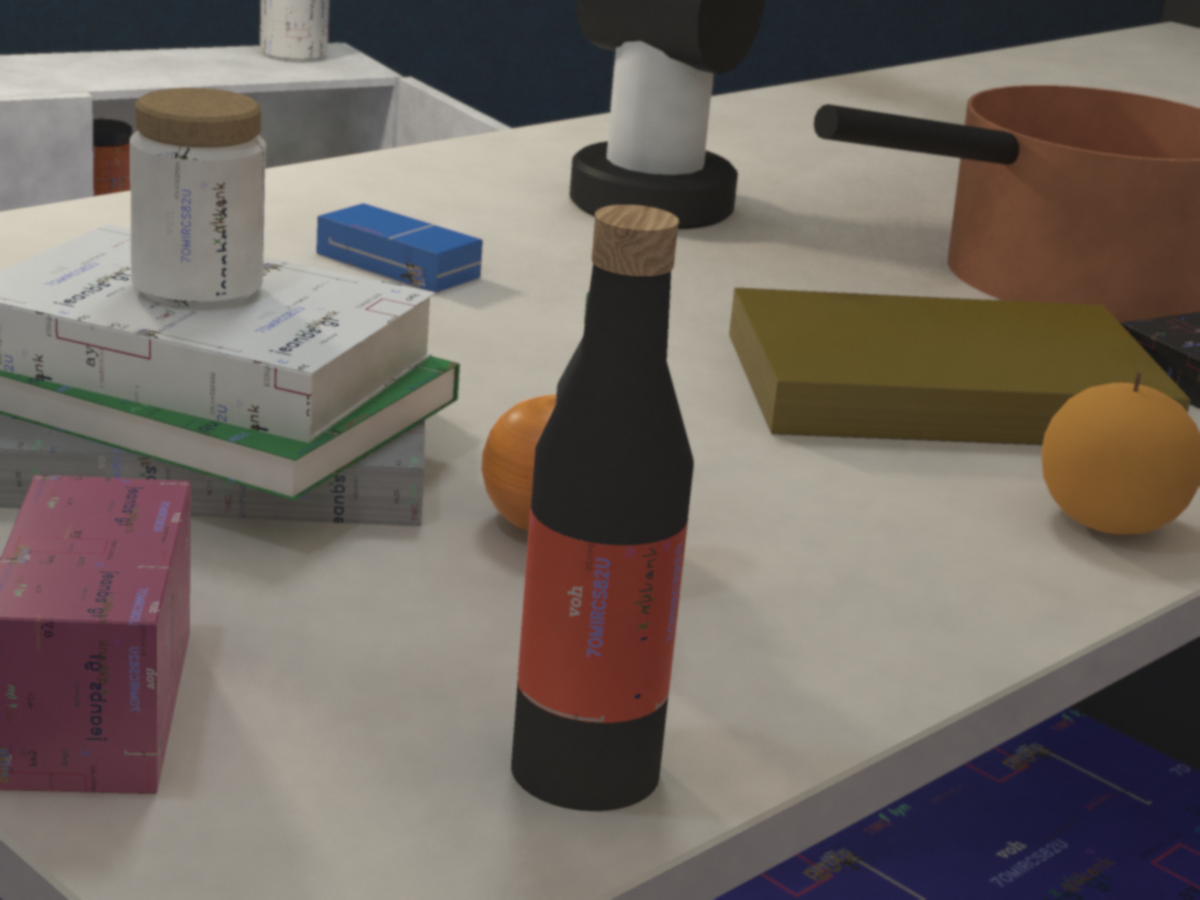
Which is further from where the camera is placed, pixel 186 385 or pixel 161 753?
pixel 186 385

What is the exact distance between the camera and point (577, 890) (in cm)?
76.3

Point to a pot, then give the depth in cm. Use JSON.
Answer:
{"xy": [1062, 195], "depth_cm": 138.5}

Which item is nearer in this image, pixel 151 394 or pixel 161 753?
pixel 161 753

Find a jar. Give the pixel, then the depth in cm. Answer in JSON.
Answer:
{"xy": [197, 197], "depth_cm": 100.9}

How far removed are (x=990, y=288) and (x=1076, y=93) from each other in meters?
0.20

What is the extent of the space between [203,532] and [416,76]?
327.5 centimetres

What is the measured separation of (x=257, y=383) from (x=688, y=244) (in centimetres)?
56.9

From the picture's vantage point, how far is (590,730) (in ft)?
2.62

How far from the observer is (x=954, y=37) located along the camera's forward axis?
481.9 centimetres

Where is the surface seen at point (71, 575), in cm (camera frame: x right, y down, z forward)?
(-20.1, 4.8, 79.7)

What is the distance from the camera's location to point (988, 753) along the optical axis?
2641 mm

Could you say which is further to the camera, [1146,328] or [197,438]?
[1146,328]

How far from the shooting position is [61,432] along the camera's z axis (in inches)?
40.33

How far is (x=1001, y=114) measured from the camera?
5.012ft

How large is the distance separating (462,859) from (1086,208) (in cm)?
77.6

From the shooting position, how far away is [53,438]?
1.02 metres

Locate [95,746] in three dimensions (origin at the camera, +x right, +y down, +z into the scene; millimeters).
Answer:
(-190, 111, 786)

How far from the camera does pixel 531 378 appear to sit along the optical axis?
1.23m
